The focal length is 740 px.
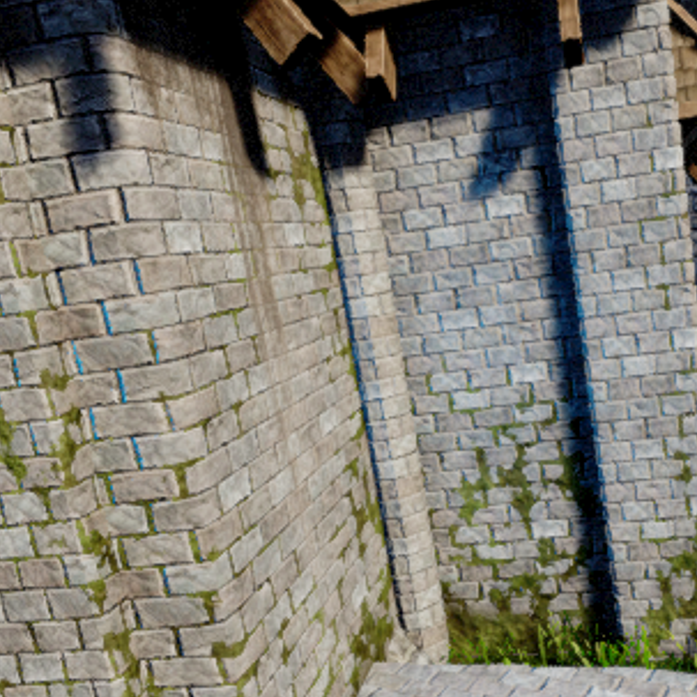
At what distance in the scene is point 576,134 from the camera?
5.84 meters

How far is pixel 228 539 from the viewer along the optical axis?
14.5 ft

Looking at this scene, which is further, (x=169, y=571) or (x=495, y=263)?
(x=495, y=263)

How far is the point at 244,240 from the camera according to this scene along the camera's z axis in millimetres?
5098

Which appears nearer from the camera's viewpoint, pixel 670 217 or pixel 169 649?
pixel 169 649

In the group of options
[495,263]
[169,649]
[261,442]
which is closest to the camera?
[169,649]

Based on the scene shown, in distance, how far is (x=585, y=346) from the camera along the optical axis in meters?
6.10

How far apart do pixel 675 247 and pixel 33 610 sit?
511 centimetres

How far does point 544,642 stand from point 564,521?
1.27m

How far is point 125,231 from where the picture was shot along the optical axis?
4101mm

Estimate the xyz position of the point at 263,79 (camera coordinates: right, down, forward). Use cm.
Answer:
(-58, -200, 570)

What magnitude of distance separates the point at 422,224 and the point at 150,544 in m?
3.60

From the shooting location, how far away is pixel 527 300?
251 inches

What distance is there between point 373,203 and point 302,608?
341 cm

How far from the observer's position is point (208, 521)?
14.1 ft

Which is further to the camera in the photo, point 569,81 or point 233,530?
point 569,81

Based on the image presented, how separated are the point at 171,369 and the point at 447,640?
4.46 meters

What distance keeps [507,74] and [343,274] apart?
7.27 feet

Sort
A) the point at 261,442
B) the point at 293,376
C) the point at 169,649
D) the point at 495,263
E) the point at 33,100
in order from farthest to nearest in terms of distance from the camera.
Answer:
the point at 495,263 > the point at 293,376 > the point at 261,442 > the point at 169,649 > the point at 33,100

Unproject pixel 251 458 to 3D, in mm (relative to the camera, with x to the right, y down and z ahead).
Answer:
(-563, 693, 4806)

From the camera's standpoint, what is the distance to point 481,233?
6.43 meters

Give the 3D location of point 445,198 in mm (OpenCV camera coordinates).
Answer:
(893, -1328, 6488)

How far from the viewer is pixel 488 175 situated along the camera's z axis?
6331 millimetres
